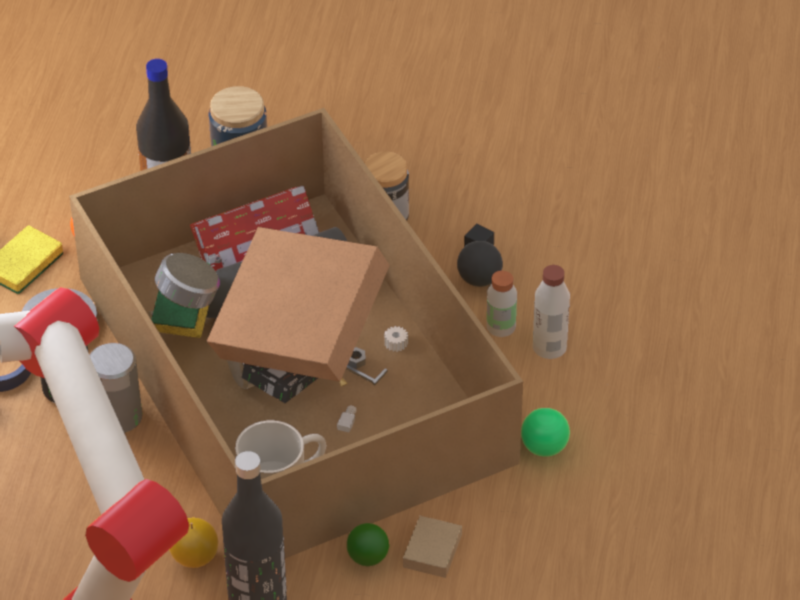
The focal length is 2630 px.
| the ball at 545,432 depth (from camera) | 3.6m |
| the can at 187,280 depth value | 3.6m |
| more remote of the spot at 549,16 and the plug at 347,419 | the spot at 549,16 |
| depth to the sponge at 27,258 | 3.8m |
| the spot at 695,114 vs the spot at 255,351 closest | the spot at 255,351 |
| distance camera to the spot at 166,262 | 3.6m |
